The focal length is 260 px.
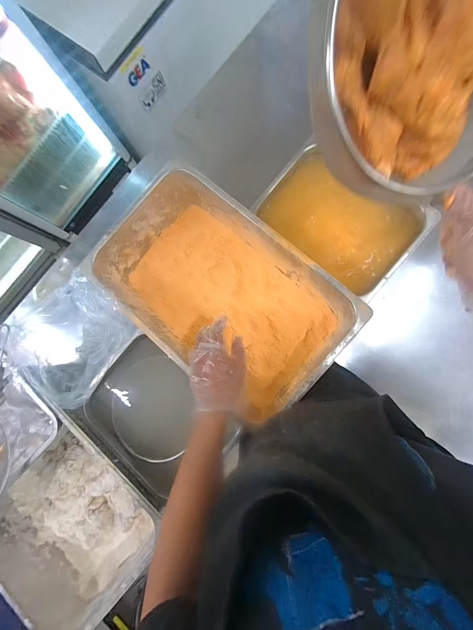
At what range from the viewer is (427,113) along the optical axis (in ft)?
0.778

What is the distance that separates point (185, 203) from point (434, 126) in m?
0.546

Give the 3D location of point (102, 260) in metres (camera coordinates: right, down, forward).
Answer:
(-0.299, -0.123, 0.593)

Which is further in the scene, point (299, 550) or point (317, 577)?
point (299, 550)

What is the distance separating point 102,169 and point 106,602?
150.7 cm

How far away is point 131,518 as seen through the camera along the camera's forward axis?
0.600 meters

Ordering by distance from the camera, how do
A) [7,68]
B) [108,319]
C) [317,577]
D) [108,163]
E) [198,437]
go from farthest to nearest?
1. [108,163]
2. [7,68]
3. [108,319]
4. [198,437]
5. [317,577]

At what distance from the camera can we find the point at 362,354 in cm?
66.5

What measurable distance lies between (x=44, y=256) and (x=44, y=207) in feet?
0.770

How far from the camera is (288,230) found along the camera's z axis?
60.8cm

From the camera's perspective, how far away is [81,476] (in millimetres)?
613

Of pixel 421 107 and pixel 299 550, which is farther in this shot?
pixel 421 107

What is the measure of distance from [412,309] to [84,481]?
2.789 ft

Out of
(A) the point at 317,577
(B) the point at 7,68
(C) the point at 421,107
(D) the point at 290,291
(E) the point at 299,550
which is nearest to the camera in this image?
(A) the point at 317,577

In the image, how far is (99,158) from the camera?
1.223m

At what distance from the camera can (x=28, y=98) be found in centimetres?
93.0

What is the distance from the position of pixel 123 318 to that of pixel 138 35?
0.998 m

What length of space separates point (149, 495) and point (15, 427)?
1.150 feet

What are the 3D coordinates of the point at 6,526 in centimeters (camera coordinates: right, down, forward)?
(-51.4, 47.3, 59.2)

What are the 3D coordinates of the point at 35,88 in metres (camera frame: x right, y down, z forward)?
(-0.701, -0.792, 0.925)

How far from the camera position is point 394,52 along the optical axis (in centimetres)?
22.4

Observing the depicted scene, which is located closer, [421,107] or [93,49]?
[421,107]

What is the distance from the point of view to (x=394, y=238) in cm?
57.0
